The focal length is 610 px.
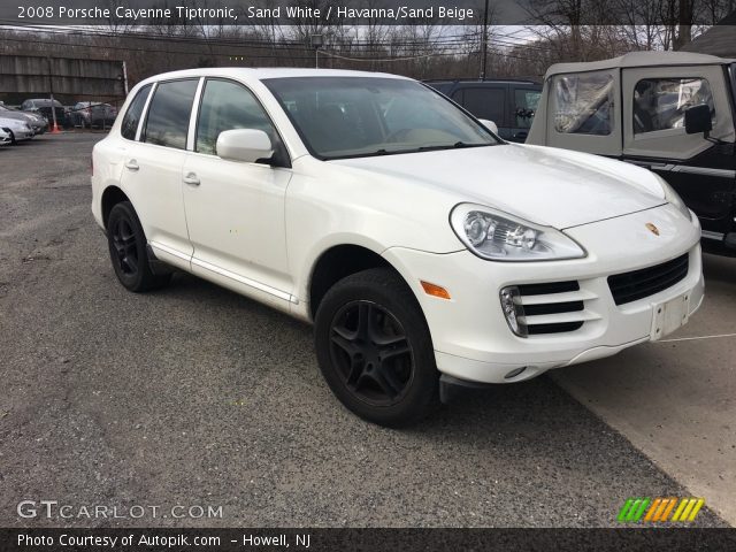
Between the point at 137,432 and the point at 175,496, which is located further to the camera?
the point at 137,432

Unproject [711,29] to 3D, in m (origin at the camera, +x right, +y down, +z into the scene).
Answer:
(9.12, -6.56, 16.28)

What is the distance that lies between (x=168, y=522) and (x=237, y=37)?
126 feet

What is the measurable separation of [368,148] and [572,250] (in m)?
1.40

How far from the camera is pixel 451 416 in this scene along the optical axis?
122 inches

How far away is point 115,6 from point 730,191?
132 feet

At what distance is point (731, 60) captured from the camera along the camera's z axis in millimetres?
4746

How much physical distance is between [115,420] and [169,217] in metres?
1.67

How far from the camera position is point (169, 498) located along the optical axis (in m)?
2.52

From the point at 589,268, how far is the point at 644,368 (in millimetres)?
1437

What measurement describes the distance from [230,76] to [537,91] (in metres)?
6.85

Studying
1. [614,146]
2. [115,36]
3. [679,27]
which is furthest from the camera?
[115,36]

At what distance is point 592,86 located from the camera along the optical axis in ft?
18.1

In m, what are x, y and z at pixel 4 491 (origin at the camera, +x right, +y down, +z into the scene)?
(-1.52, 0.90, 2.57)

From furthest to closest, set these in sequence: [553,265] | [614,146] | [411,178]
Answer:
[614,146]
[411,178]
[553,265]

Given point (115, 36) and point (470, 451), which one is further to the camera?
point (115, 36)

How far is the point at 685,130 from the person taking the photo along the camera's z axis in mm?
4656

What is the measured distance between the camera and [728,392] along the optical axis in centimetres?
332

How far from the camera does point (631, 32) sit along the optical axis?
24547 millimetres

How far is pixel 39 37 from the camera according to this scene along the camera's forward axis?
123ft

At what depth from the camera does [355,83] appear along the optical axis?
13.2 ft

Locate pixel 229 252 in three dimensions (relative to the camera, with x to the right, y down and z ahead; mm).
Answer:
(-855, -145, 3779)
